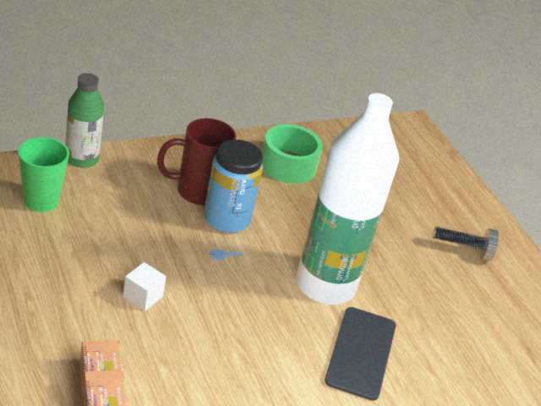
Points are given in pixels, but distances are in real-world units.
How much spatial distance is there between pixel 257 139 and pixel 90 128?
0.985 ft

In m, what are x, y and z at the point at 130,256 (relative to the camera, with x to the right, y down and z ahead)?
(-0.193, 0.074, 1.407)

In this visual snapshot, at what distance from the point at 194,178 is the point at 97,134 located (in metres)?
0.161

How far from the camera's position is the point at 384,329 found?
1375 millimetres

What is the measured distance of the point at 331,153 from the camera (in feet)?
4.218

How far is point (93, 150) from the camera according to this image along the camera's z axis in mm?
1523

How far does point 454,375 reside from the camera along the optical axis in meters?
1.344

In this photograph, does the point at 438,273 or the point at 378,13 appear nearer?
the point at 438,273

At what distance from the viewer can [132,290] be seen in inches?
52.30

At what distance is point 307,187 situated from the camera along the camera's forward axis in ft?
5.246

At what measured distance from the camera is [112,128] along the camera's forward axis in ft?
9.407

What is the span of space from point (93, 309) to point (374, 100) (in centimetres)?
44.8

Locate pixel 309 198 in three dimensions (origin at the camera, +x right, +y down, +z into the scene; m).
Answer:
(0.061, -0.007, 1.579)

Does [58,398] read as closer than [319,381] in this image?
Yes

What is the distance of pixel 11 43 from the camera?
10.196ft

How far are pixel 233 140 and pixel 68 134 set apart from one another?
0.257 m

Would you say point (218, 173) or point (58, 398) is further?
point (218, 173)

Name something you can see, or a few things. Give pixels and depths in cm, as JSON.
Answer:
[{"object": "bottle", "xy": [349, 205], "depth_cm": 129.5}]
